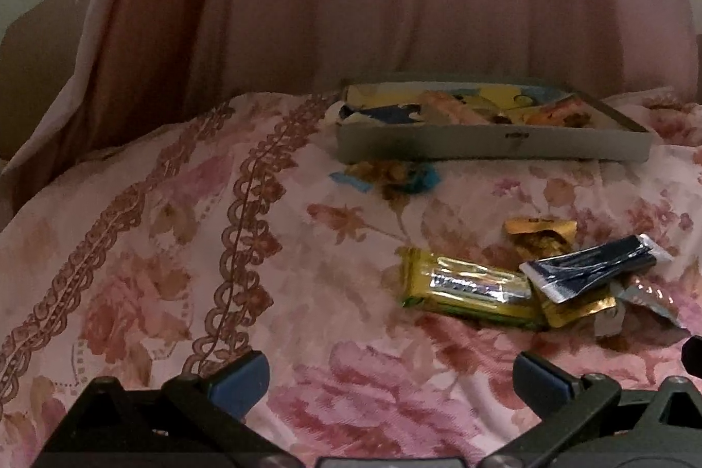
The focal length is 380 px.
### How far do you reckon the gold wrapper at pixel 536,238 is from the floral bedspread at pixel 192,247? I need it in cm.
Roughly 28.6 centimeters.

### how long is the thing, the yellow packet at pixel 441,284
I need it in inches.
Somewhere around 4.1 inches.

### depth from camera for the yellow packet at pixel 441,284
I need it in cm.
Maybe 26.9 centimeters.

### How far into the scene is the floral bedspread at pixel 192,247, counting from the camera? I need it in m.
Close to 0.290 meters.

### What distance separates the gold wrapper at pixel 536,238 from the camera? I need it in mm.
That's 300 millimeters.

